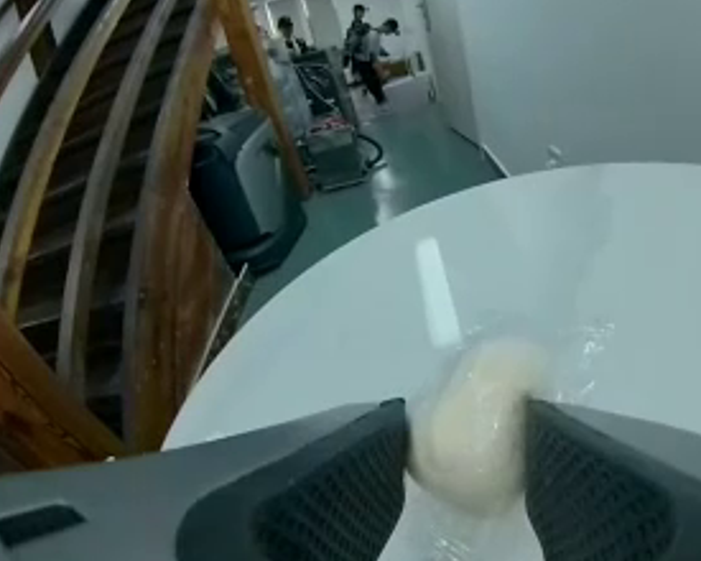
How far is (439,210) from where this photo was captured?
349mm

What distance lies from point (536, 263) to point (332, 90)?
136.10 inches

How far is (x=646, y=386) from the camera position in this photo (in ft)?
0.487

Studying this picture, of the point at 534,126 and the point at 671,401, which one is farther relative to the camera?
the point at 534,126

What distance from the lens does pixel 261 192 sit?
6.174 feet

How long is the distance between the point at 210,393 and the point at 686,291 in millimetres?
310

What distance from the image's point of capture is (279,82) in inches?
94.45

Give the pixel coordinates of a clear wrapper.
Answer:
[472,424]

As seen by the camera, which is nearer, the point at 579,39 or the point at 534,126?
the point at 579,39

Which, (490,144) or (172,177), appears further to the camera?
(490,144)

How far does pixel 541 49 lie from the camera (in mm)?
893

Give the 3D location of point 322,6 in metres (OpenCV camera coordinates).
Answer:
(-0.460, -2.879, 3.622)

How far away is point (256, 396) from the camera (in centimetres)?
25.0

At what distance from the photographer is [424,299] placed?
10.39 inches

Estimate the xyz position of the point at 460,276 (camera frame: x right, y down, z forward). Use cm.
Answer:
(7.7, -0.2, 26.7)

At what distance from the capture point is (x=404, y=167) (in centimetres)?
257.1

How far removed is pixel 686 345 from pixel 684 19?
53.5cm

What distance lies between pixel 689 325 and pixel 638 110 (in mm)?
616
